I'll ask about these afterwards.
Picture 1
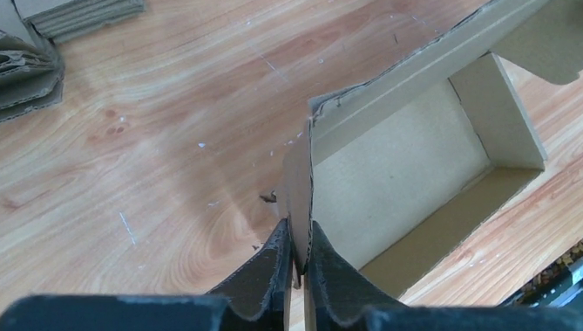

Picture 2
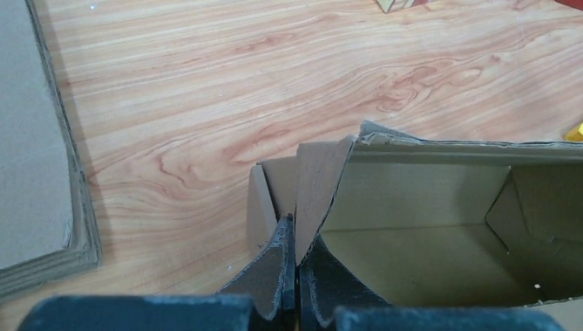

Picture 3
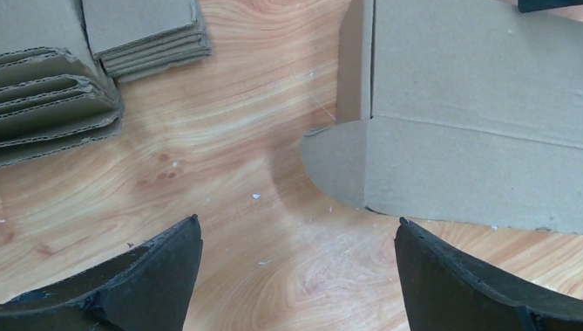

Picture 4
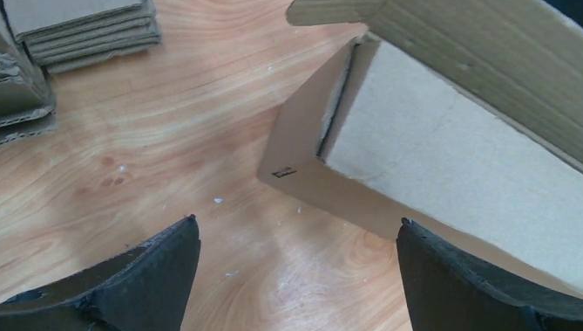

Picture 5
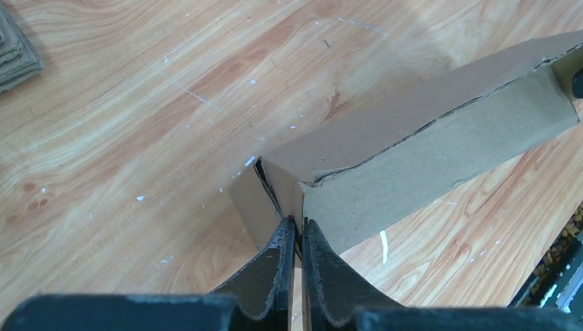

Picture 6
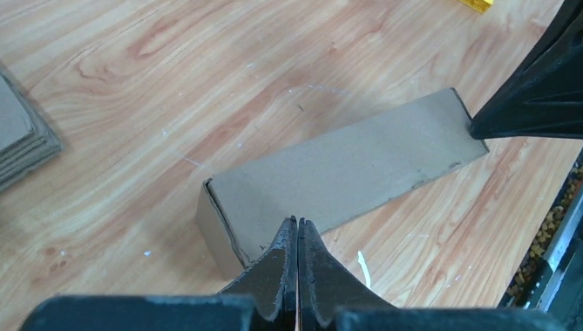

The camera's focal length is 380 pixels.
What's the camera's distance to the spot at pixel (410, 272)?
~0.301 m
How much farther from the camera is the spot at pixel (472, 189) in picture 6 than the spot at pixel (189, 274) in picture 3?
0.214 m
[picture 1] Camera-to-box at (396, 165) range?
~0.290 m
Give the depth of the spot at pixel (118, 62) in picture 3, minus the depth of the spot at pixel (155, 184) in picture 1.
-0.046 m
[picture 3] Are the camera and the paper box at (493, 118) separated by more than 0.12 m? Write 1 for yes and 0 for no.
1
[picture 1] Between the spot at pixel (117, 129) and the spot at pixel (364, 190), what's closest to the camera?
the spot at pixel (117, 129)
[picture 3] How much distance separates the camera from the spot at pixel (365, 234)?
~0.238 m
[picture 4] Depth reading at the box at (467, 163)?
~0.146 m
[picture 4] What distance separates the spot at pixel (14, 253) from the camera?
~0.169 m
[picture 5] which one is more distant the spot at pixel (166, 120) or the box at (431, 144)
the spot at pixel (166, 120)
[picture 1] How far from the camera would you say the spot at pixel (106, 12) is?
~0.212 m
